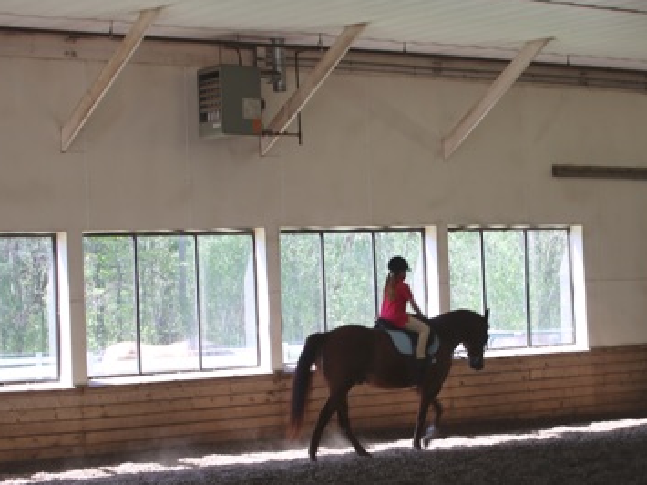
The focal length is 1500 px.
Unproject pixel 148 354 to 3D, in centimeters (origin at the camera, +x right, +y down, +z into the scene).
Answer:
(-151, 97, 1307)

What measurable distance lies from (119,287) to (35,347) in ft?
2.87

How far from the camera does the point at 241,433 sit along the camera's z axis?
13275 mm

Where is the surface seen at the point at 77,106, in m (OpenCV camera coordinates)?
(-2.01, -1.11, 12.44)

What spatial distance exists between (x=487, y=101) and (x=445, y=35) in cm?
111

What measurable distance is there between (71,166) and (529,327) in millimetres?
5248

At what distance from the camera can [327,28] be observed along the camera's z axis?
1266 centimetres

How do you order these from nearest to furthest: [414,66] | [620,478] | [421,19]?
1. [620,478]
2. [421,19]
3. [414,66]

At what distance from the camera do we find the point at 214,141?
1325 centimetres

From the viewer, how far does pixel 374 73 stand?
14184mm

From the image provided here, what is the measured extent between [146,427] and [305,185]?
2642 millimetres

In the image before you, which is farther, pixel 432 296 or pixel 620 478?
pixel 432 296

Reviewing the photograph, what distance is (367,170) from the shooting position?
14082 mm

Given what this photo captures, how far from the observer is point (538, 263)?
50.8 ft

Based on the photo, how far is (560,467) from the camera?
34.3 ft

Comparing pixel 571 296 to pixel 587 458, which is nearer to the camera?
pixel 587 458

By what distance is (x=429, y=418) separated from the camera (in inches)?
571

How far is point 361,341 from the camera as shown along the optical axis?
11.9m

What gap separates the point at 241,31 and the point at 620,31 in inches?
131

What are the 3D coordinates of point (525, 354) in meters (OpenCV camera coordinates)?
(2.05, 1.14, 15.08)

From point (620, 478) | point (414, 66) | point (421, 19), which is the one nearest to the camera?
point (620, 478)

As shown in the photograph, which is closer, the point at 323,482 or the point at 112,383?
the point at 323,482

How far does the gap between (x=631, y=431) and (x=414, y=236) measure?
2865 mm
